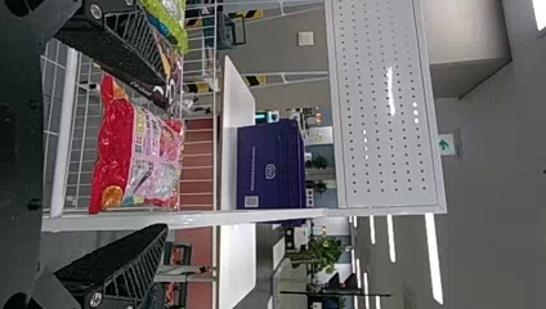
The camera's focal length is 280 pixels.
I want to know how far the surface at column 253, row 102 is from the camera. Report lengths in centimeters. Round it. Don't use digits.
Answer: One hundred eighty-four centimetres.
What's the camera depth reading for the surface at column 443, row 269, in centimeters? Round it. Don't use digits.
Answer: Three hundred twenty-one centimetres.
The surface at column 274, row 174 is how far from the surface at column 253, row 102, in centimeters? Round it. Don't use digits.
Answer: Sixty-five centimetres.
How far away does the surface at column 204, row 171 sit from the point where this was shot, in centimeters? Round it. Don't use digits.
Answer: One hundred eighty-five centimetres.
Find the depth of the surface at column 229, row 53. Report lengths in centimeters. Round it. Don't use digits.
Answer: Two hundred fifty centimetres.
